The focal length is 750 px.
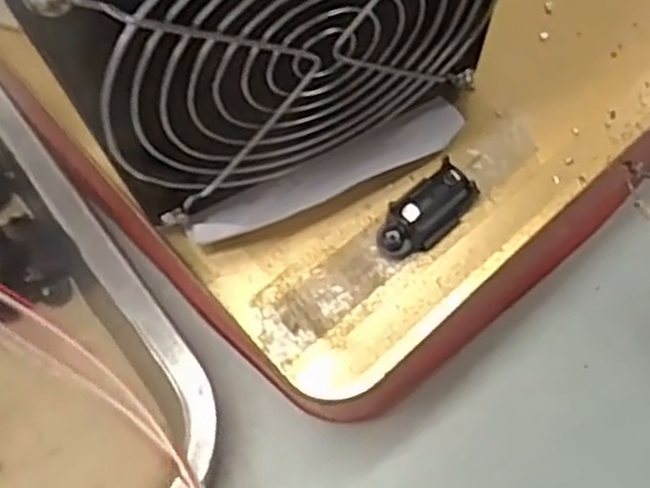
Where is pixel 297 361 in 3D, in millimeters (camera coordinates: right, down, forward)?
(-7, 35, 231)

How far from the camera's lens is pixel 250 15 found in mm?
172

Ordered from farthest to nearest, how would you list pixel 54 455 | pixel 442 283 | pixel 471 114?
pixel 54 455 > pixel 471 114 > pixel 442 283

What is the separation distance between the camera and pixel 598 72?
26.0 cm

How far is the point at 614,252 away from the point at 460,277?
0.100 metres

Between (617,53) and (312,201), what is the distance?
0.407ft

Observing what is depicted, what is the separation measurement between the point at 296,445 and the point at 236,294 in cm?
7.5

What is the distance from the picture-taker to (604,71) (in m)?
0.260

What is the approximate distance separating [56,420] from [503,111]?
0.193 m

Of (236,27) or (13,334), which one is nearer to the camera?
(236,27)

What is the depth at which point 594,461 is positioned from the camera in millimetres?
281

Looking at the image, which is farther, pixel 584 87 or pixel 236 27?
pixel 584 87

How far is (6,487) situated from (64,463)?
0.020 m

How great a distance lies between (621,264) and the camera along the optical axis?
0.969ft

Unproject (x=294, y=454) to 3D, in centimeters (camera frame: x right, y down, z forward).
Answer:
(-1.0, 7.7, 28.2)

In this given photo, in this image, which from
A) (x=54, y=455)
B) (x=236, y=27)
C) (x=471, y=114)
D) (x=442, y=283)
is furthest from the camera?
(x=54, y=455)

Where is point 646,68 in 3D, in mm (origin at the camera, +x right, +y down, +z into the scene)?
(118, -64, 259)

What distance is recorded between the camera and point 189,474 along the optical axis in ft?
0.860

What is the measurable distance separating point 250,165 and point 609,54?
5.47 inches

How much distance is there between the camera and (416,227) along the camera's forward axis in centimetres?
23.1

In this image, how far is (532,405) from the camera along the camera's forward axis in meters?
0.289

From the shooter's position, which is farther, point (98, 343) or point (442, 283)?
point (98, 343)

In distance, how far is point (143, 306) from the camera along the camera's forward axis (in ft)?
0.929
